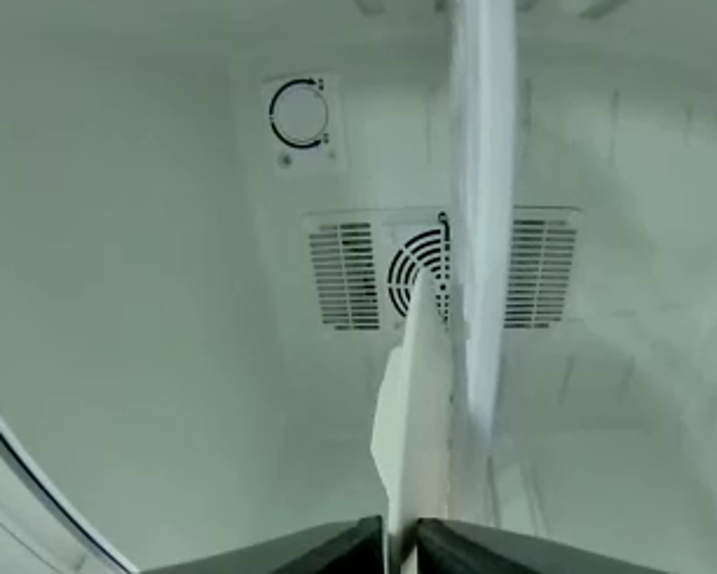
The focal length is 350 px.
From where the picture was taken, point (x=333, y=303) is about 11.7 inches away.
Point (x=158, y=296) appears at a camera distance of 7.5 inches.
In camera coordinates, point (x=593, y=312) has a depth of 10.3 inches.
The distance between the lens and point (x=650, y=146) is 8.1 inches.
The estimated depth of point (x=188, y=200) from the camera is 8.7 inches.
The estimated depth of point (x=268, y=71) from the camera is 9.0 inches.
